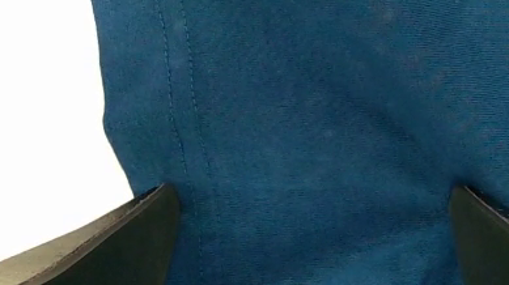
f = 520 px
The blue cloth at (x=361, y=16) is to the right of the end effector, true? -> Yes
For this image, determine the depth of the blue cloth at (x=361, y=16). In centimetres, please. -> Approximately 13.4 cm
